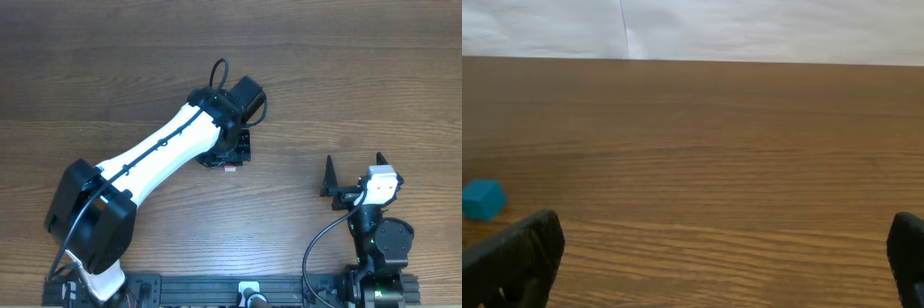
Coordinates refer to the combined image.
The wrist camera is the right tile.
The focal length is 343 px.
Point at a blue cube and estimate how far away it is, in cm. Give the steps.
Pixel: (481, 198)
Edge pixels: (481, 180), (481, 220)
Apparent span = 220 - 180 = 40 px
Actual span ≈ 3.8 cm
Depth = focal length · actual span / apparent span = 343 · 3.8 / 40 = 32.6 cm
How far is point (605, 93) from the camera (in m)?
0.537
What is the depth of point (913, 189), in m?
0.357
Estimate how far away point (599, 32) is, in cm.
62.9
